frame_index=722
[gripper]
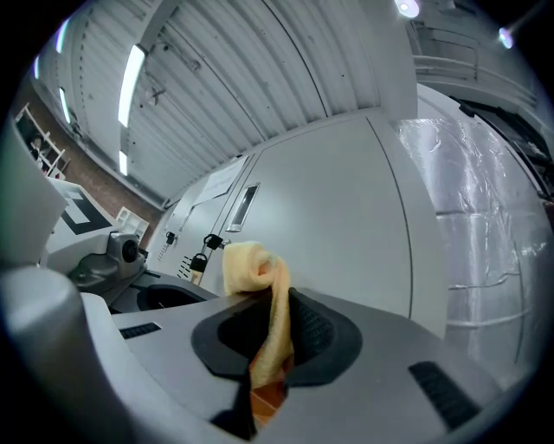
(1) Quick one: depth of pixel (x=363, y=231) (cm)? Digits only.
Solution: 10.8
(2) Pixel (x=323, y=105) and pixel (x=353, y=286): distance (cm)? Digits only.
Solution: 142.5
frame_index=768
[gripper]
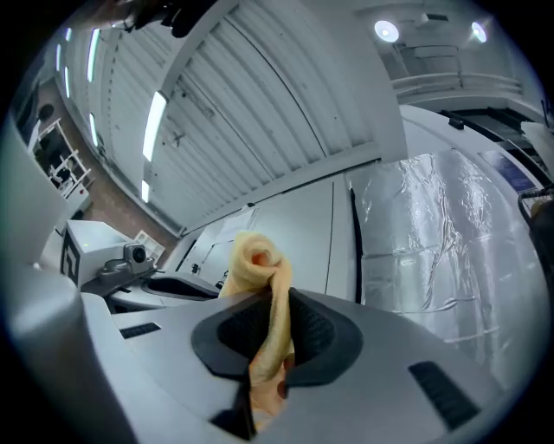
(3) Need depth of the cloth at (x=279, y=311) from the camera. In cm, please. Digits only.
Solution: 9.4
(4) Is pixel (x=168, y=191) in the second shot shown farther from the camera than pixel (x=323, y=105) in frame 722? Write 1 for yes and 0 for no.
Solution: 1
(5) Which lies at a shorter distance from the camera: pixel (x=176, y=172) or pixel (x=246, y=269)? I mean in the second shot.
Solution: pixel (x=246, y=269)
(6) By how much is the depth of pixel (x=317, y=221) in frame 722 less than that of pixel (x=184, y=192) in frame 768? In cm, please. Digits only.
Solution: 239.6
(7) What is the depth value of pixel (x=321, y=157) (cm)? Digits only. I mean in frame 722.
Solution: 19.1
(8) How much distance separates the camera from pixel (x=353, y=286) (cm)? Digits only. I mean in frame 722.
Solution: 9.1
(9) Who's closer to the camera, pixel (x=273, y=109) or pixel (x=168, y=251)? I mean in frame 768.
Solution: pixel (x=273, y=109)
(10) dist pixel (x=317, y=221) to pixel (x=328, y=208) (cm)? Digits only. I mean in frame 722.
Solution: 2.0
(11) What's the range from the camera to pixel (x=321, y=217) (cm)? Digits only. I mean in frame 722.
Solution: 13.8
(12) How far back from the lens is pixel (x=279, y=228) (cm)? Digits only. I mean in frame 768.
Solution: 34.4
